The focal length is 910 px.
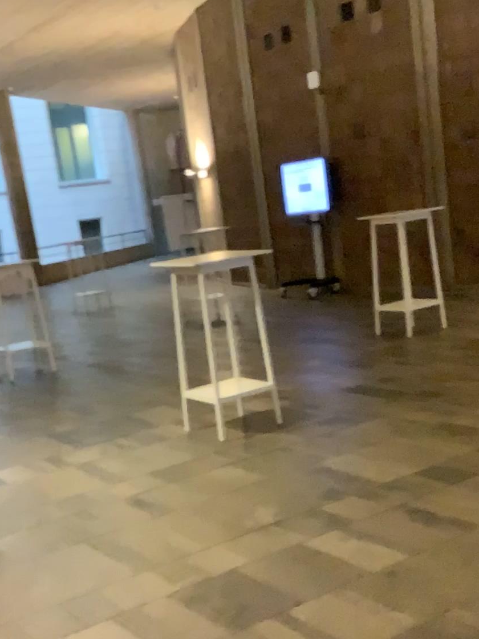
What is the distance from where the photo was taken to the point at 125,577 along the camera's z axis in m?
3.88

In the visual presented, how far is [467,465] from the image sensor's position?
466 cm

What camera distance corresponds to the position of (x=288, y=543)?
4.01 meters

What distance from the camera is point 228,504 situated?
465cm

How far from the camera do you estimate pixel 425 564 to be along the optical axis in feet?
11.7

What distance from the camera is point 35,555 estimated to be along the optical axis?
4.27m

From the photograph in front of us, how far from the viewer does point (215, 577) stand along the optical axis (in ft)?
12.3
